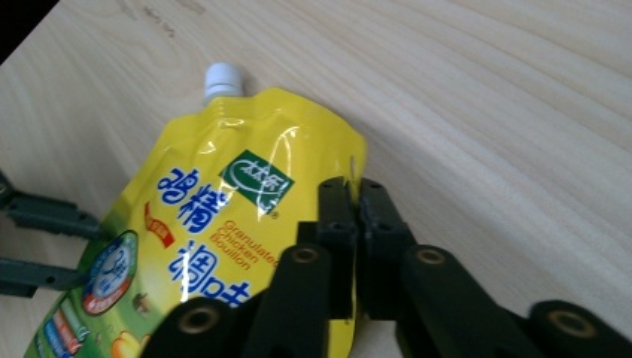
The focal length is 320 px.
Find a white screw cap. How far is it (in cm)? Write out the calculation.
Location: (224, 79)
Opposite edges: (204, 83), (243, 83)
Size in pixels = 243 - 204 = 39 px
Actual size ~ 2.1 cm
Distance from the camera = focal length * actual size / size in pixels = 320 * 2.1 / 39 = 17.2 cm
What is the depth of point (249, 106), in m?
0.166
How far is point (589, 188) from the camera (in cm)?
11.5
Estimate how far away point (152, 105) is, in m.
0.212
